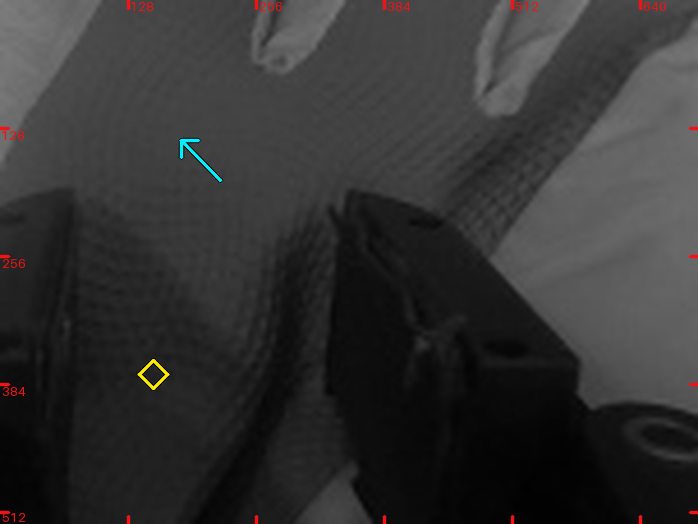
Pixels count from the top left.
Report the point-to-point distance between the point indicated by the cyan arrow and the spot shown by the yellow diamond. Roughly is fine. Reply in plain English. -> The direct distance between the point indicated by the cyan arrow and the spot shown by the yellow diamond works out to 0.02m.
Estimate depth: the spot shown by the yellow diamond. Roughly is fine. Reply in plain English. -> From where the picture was taken, the spot shown by the yellow diamond is about 0.09m away.
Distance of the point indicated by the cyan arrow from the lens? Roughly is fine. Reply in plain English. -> The camera's distance to the point indicated by the cyan arrow comes out to 0.10m.
